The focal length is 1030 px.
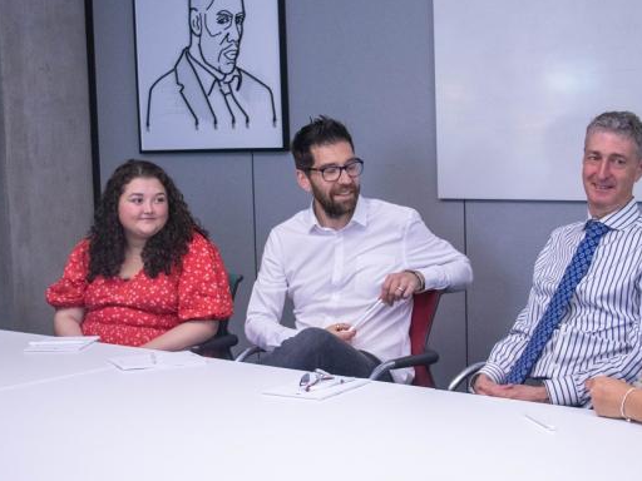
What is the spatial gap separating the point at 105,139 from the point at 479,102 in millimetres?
2407

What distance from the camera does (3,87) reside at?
5.53 m

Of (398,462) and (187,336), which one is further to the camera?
(187,336)

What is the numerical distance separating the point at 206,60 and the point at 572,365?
2799 millimetres

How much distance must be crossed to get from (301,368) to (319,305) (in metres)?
0.71

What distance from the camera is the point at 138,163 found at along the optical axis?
3972 mm

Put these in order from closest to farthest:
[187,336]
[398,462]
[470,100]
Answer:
[398,462] < [187,336] < [470,100]

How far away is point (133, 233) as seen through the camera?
387 cm

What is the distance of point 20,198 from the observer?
562 centimetres

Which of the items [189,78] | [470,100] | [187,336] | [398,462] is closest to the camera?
[398,462]

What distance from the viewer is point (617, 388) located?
209 centimetres

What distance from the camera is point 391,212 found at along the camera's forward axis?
3.83 m

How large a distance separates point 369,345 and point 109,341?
955 millimetres

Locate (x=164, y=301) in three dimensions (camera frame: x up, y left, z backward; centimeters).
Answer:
(-22, 57, -377)

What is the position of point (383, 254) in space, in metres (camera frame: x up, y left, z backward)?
(-0.05, -0.23, -3.80)

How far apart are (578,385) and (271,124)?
2.44 metres

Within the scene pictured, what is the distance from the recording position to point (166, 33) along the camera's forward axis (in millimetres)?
5382

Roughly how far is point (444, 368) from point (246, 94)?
1652 millimetres

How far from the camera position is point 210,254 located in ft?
12.6

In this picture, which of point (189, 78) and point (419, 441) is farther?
point (189, 78)

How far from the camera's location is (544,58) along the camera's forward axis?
410cm

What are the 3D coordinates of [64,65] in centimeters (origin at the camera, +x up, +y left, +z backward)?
(98, 143, -578)

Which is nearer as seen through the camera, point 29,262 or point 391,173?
point 391,173
